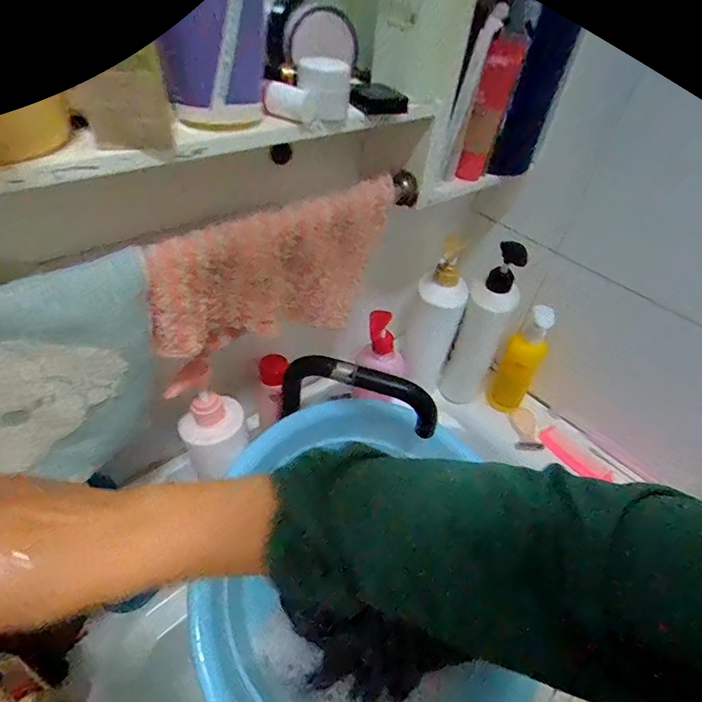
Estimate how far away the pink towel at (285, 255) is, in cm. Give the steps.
Opposite edges: (147, 272), (395, 200)
Physical size ≈ 22.8 cm
Size in pixels = √((395 - 147)² + (272 - 200)²) = 258 px
Focal length ≈ 420 px
Distance from the camera = focal length × physical size / size in pixels = 420 × 22.8 / 258 = 37.1 cm
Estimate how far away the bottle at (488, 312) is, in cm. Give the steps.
Opposite edges: (517, 241), (452, 402)
Physical size ≈ 26.9 cm
Size in pixels = √((517 - 452)² + (402 - 241)²) = 174 px
Distance from the camera = focal length × physical size / size in pixels = 420 × 26.9 / 174 = 64.9 cm
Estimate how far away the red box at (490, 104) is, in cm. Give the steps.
Opposite edges: (514, 33), (464, 180)
Physical size ≈ 15.7 cm
Size in pixels = √((514 - 464)² + (180 - 33)²) = 155 px
Distance from the camera = focal length × physical size / size in pixels = 420 × 15.7 / 155 = 42.5 cm
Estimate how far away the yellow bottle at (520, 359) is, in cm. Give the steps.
Opposite edges: (549, 306), (495, 410)
Physical size ≈ 17.9 cm
Size in pixels = √((549 - 495)² + (410 - 306)²) = 117 px
Distance from the camera = focal length × physical size / size in pixels = 420 × 17.9 / 117 = 64.3 cm
